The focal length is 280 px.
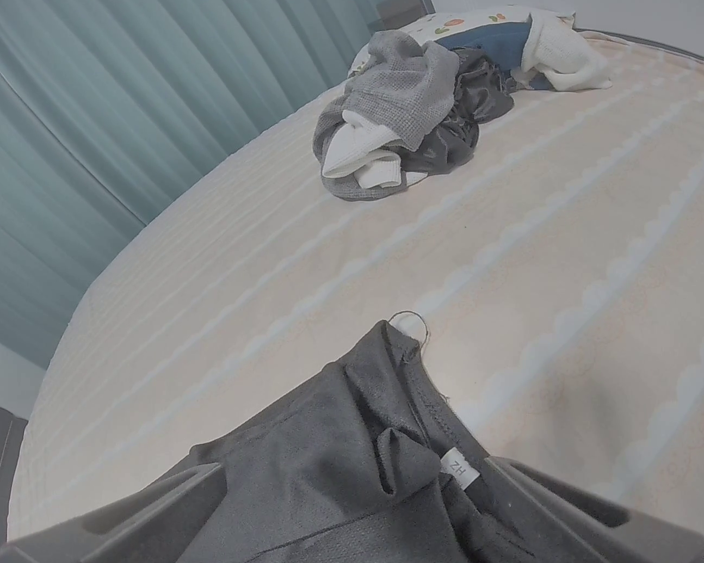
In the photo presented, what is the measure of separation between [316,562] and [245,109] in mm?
1581

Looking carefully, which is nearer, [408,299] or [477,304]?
[477,304]

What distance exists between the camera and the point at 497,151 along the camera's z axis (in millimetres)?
280

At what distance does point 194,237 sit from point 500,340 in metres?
0.587

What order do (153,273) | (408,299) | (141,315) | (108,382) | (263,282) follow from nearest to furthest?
(408,299) < (263,282) < (108,382) < (141,315) < (153,273)

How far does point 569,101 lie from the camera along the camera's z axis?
30.0cm

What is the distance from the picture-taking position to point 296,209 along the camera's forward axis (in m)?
0.382

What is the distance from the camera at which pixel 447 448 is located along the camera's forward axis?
127mm

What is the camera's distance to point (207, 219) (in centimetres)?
58.1

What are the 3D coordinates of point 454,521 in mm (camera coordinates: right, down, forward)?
(45, 100, 90)

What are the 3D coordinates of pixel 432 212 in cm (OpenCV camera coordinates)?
(7.3, -6.4, 25.5)

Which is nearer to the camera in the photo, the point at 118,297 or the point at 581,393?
the point at 581,393

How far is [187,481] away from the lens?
2.48 inches

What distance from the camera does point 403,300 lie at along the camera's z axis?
20.3 centimetres

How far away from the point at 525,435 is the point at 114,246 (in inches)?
74.58

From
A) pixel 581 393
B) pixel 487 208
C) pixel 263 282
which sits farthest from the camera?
pixel 263 282

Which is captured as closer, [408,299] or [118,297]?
[408,299]

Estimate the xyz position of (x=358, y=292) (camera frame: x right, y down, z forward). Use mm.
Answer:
(5, 9, 228)

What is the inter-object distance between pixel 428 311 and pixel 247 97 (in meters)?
1.473

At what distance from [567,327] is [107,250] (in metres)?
1.935

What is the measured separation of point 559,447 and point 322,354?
15.9 centimetres

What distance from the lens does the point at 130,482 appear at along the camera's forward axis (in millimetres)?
195

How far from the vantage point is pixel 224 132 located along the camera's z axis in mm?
1259
